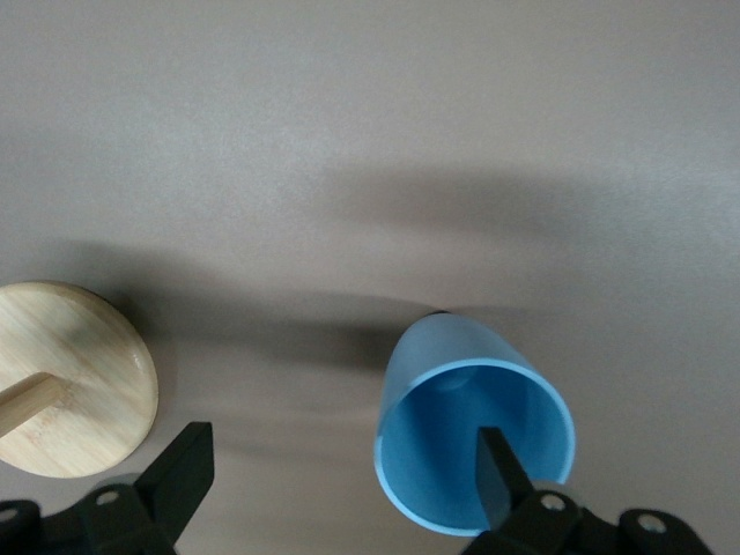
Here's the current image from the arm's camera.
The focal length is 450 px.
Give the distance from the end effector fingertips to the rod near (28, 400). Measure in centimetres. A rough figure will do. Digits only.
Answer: 21
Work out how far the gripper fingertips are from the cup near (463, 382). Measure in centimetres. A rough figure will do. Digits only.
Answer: 13
